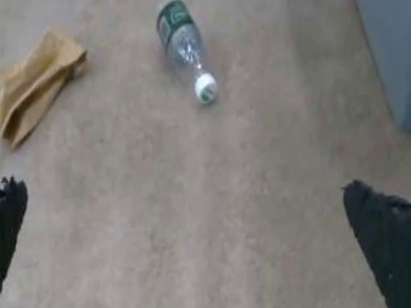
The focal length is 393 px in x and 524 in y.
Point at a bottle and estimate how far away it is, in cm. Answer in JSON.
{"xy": [184, 43], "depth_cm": 62.0}
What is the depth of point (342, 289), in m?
0.425
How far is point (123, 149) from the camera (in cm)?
59.9
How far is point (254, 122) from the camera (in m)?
0.570
